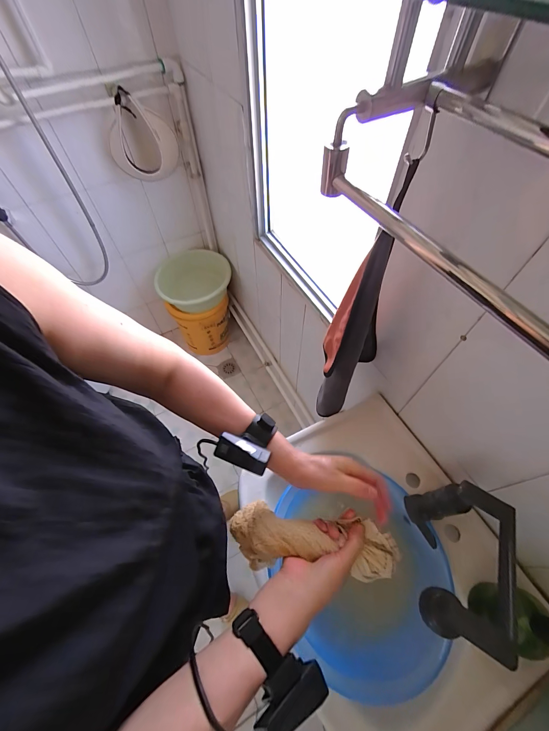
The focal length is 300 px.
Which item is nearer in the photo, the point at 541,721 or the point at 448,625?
the point at 448,625

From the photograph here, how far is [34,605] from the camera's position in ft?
0.538

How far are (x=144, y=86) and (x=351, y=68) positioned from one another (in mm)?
630

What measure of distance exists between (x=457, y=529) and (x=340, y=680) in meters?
0.321

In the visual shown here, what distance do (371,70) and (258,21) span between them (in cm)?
22.4

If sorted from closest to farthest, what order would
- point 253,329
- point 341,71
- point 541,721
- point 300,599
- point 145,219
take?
point 300,599, point 541,721, point 341,71, point 145,219, point 253,329

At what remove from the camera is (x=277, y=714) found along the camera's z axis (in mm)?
261

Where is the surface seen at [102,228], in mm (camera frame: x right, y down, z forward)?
(-695, -554, 1207)

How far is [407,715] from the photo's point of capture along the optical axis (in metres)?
0.451

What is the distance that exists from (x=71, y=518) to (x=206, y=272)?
1313 mm

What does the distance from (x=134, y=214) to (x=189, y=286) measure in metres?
0.338

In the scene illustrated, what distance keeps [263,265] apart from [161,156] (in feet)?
1.751

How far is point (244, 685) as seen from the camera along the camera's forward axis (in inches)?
10.89

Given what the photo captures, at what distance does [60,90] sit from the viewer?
0.820m

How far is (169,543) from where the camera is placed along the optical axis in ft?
0.932

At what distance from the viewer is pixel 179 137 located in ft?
3.373

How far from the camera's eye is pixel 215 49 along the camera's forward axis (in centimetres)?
70.8

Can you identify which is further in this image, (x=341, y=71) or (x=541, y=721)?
(x=341, y=71)

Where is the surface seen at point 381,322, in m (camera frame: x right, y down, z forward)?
(0.229, -0.091, 0.635)

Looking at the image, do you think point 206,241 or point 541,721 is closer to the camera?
point 541,721

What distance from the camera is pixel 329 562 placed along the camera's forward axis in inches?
14.25

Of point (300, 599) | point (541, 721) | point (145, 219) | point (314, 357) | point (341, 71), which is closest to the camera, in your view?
point (300, 599)

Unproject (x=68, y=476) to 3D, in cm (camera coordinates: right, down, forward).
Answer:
(-14.6, 7.9, 21.1)
